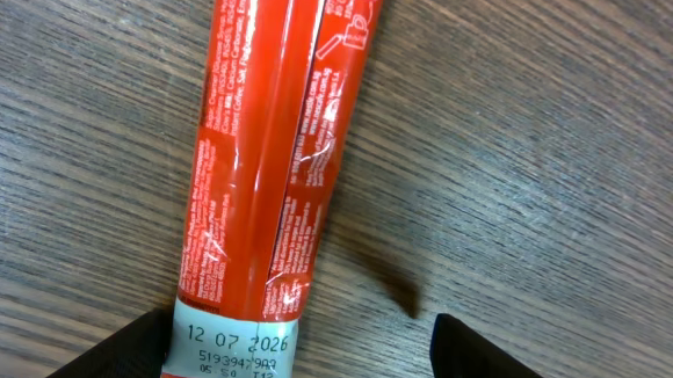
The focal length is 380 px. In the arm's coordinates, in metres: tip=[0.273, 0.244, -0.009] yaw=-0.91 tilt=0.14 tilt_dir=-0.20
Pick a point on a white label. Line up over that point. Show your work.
White label: pixel (230, 351)
Going straight down, the gripper lands at: (297, 330)
Gap right in the image ≈ -0.016 m
Gap up in the image ≈ 0.002 m
Image right, in the arm's axes = (cos(yaw), sin(yaw)) = (cos(-0.91), sin(-0.91)) = (0.614, -0.790)
Image up, in the arm's axes = (-sin(yaw), cos(yaw)) = (0.790, 0.614)
Move = gap right · image right + gap up · image up = -0.016 · (0.614, -0.790) + 0.002 · (0.790, 0.614) = (-0.008, 0.014) m
New position = tip + move = (0.273, 0.244) + (-0.008, 0.014) = (0.265, 0.258) m
Distance to move = √((-0.008)² + 0.014²) = 0.016 m
Lined up to begin with (within 0.02 m)? 0.016 < 0.02, so yes
